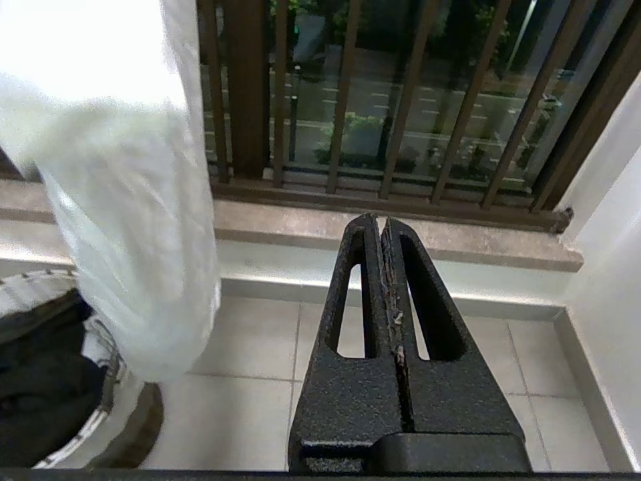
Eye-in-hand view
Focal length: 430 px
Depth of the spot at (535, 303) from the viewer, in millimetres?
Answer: 1141
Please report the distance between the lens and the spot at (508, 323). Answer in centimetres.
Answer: 117.9
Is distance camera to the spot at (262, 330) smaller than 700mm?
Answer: No
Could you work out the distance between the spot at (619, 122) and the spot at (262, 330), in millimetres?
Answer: 947
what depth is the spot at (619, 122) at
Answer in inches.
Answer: 33.6
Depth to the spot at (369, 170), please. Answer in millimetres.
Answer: 1026
